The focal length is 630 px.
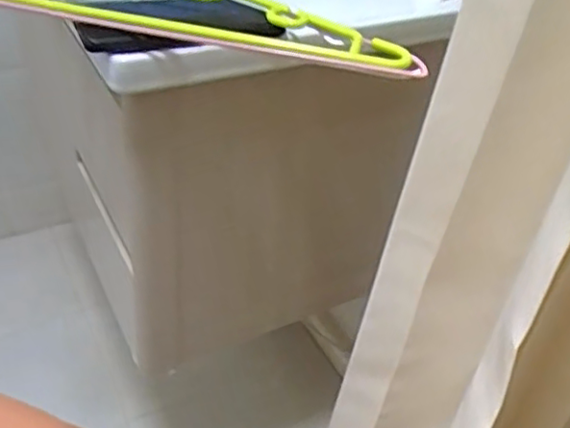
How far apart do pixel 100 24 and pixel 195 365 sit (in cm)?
90.8

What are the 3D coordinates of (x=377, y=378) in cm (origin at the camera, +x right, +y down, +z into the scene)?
(7.7, 13.7, 53.3)

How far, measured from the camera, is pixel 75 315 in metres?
1.259

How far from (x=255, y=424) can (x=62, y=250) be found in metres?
0.613

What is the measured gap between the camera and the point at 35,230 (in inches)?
57.28

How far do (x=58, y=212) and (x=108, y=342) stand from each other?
39.1cm

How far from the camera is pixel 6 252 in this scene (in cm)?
145.9

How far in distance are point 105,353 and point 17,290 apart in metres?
0.392

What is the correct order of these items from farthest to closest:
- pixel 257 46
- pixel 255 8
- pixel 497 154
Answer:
pixel 255 8
pixel 257 46
pixel 497 154

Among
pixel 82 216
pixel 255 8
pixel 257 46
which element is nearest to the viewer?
pixel 257 46

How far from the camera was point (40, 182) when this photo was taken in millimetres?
1421

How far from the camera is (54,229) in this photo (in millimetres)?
1458

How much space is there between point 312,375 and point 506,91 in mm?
985

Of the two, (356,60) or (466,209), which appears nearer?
(466,209)

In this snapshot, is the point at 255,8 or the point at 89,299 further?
the point at 89,299

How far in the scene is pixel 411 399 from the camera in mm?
462

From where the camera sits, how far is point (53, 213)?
1451mm

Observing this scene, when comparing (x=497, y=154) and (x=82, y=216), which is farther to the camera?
(x=82, y=216)

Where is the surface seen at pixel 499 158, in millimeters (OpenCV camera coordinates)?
(110, -29, 329)

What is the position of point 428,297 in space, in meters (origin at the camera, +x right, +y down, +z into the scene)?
(0.089, 0.052, 0.397)

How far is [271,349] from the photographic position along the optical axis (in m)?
1.221

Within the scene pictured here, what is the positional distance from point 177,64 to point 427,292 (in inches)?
10.06

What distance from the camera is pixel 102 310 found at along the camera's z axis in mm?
1252
